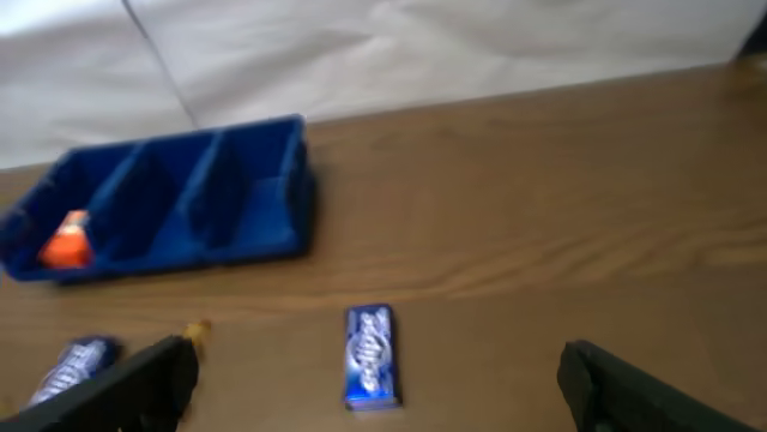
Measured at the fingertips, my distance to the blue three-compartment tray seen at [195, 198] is 0.333m.
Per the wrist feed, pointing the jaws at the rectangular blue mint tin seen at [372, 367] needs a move down.
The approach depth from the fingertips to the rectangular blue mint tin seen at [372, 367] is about 0.128m.
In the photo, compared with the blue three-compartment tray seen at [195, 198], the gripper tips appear lower.
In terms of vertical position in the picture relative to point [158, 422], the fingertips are further up.
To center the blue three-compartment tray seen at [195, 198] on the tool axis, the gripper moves 0.183m to the left and 0.086m down.
